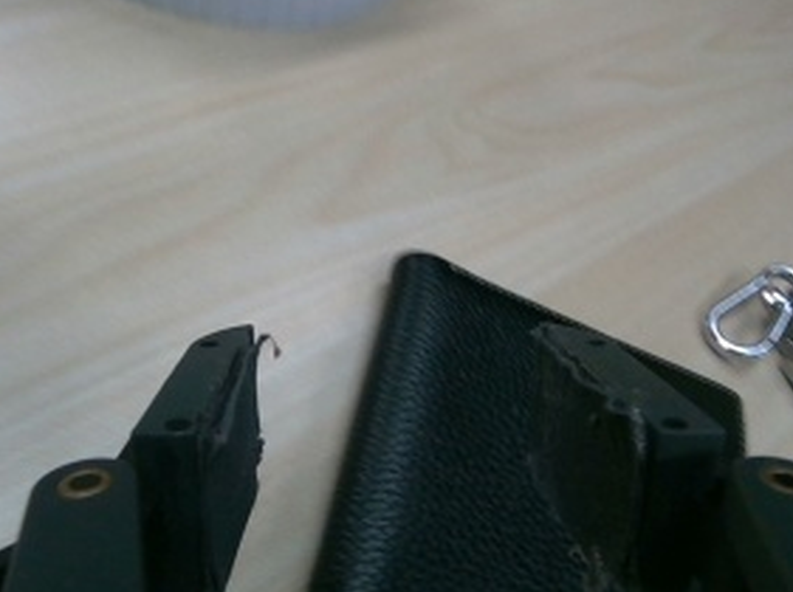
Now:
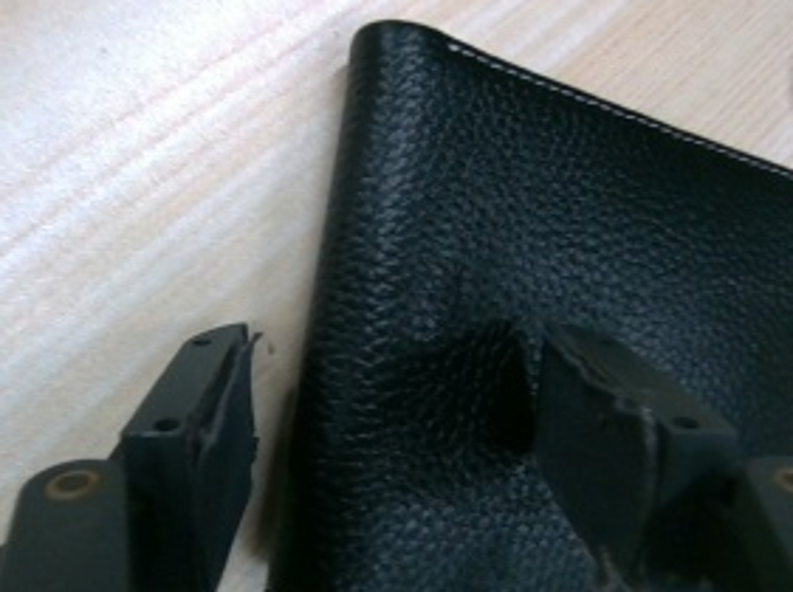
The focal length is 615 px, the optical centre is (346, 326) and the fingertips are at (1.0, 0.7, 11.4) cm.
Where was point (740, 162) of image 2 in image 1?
[672, 369]
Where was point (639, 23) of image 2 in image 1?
[580, 283]
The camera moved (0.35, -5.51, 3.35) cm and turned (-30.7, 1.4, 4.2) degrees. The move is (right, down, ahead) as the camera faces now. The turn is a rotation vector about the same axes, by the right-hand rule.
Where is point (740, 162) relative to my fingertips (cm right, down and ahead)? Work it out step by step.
Match in image 1: (672, 369)
Lens distortion: small
Corrected for the turn = (672, 369) rotated by (30.7, -1.4, -4.2) degrees = (682, -9)
Parallax in y = -9 − 162 = -171 px
Pixels from centre = -9 − 326 = -335 px
Depth = (focal length × move down − pixels from centre × move ahead) / parallax = (615 × (-5.51) − (-335) × 3.35) / (-171) = (-3388.65 − (-1122.25)) / (-171) = -2266.4 / (-171) = 13.3 cm
Right of the camera = (x − centre x) × depth / focal length = (740 − 346) × 13.3 / 615 = 8.5 cm
Down from the camera = (y − centre y) × depth / focal length = (162 − 326) × 13.3 / 615 = -3.5 cm
Offset = (right, down, depth) − fingertips = (8.5, -3.5, 13.3) − (1.0, 0.7, 11.4) = (7.5, -4.2, 1.9) cm
Between the fingers? no
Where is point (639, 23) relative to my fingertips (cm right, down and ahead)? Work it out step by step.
Match in image 1: (580, 283)
Lens distortion: small
Corrected for the turn = (580, 283) rotated by (30.7, -1.4, -4.2) degrees = (594, -120)
Parallax in y = -120 − 23 = -143 px
Pixels from centre = -120 − 326 = -446 px
Depth = (focal length × move down − pixels from centre × move ahead) / parallax = (615 × (-5.51) − (-446) × 3.35) / (-143) = (-3388.65 − (-1494.1)) / (-143) = -1894.55 / (-143) = 13.2 cm
Right of the camera = (x − centre x) × depth / focal length = (639 − 346) × 13.2 / 615 = 6.3 cm
Down from the camera = (y − centre y) × depth / focal length = (23 − 326) × 13.2 / 615 = -6.5 cm
Offset = (right, down, depth) − fingertips = (6.3, -6.5, 13.2) − (1.0, 0.7, 11.4) = (5.3, -7.2, 1.8) cm
Between the fingers? no
